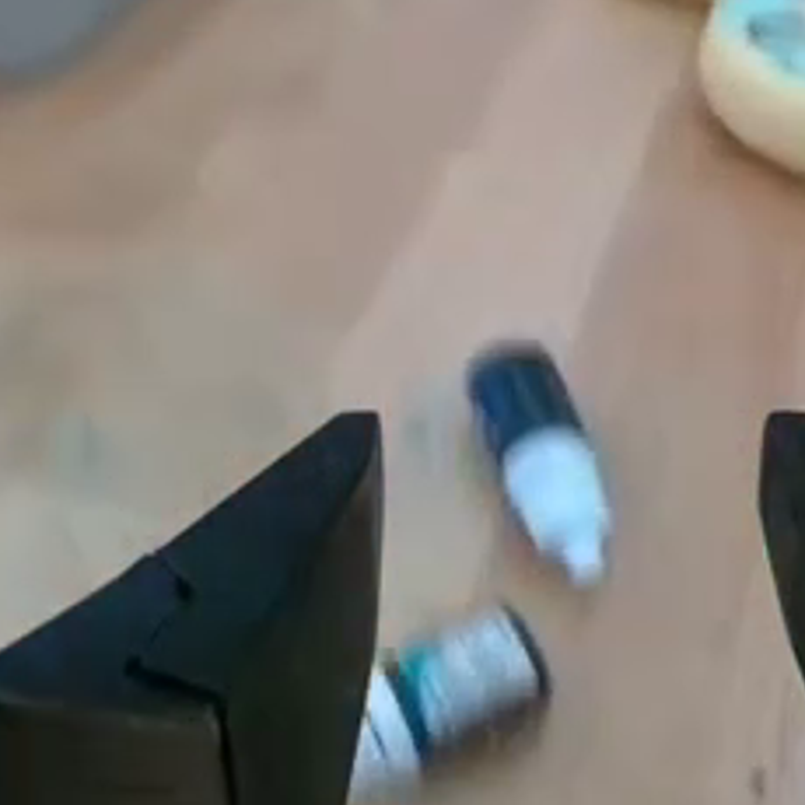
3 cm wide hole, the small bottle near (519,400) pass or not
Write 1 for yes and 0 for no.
1

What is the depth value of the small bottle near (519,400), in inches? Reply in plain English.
In camera coordinates, the small bottle near (519,400) has a depth of 8.9 in.

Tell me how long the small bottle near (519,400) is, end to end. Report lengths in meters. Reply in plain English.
The span of the small bottle near (519,400) along its longest direction is 0.051 m.

